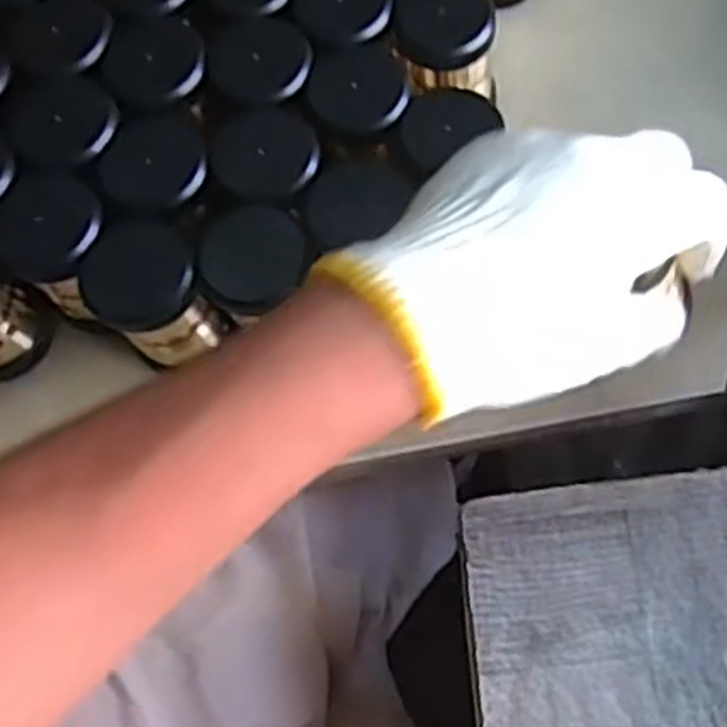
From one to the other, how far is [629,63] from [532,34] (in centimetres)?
5.5

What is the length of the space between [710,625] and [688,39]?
304mm

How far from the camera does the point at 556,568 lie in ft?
1.34

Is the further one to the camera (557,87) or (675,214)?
(557,87)

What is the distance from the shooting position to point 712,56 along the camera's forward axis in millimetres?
482

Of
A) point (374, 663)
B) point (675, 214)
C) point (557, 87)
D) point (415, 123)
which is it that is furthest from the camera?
point (374, 663)

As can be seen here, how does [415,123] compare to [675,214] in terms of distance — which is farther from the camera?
[415,123]

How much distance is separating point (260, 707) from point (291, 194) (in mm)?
262

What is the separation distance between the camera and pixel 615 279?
1.056 feet

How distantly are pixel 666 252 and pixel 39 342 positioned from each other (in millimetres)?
291

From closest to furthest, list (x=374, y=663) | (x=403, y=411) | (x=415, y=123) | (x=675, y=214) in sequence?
(x=403, y=411) → (x=675, y=214) → (x=415, y=123) → (x=374, y=663)

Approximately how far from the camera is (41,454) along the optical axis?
1.015 ft

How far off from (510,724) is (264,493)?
6.71 inches

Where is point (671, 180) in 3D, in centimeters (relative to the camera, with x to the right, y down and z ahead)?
(11.3, -6.7, 33.1)

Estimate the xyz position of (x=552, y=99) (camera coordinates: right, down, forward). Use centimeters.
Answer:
(9.9, -13.8, 47.6)

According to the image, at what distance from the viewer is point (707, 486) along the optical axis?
0.41m

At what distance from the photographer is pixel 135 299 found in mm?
394

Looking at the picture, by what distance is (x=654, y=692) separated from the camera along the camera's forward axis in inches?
15.18

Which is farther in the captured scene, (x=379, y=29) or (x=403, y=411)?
(x=379, y=29)

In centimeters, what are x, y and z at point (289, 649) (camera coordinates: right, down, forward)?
(-3.5, 14.4, 50.7)

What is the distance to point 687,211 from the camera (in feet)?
1.09

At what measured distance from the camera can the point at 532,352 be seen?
1.020 feet

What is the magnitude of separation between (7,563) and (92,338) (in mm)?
195
